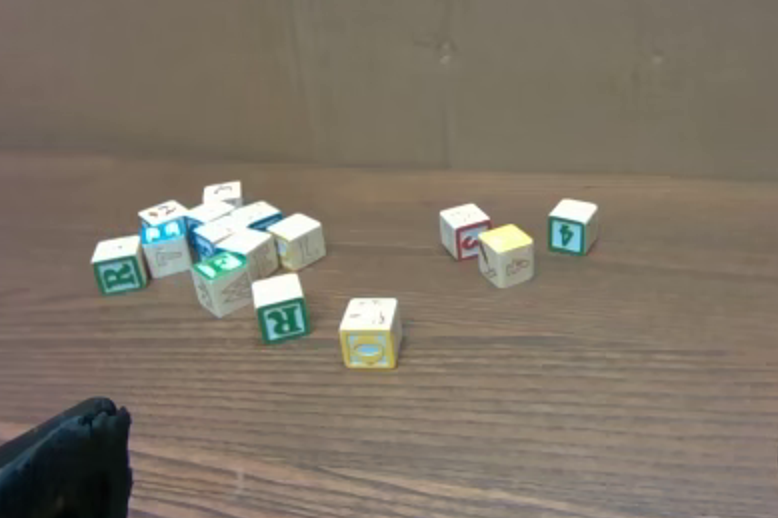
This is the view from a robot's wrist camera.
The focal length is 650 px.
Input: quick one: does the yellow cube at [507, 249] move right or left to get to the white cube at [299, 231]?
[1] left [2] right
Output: 1
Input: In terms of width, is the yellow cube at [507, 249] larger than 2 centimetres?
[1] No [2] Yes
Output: 2
